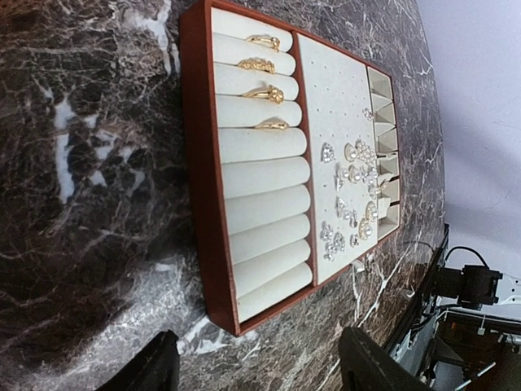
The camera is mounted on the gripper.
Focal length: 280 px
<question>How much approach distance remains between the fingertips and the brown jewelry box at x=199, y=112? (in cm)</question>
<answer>5.2 cm</answer>
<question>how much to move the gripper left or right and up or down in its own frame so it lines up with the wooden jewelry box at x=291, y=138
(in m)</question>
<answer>right: 0.016 m, up: 0.058 m</answer>
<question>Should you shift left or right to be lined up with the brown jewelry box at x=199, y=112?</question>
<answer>left</answer>
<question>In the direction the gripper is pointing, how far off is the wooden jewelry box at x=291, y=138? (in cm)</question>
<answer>7.6 cm</answer>
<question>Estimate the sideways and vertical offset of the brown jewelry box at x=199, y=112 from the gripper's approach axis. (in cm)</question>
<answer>left: 2.5 cm, up: 7.4 cm</answer>
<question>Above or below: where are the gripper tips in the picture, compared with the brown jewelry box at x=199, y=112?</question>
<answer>below</answer>
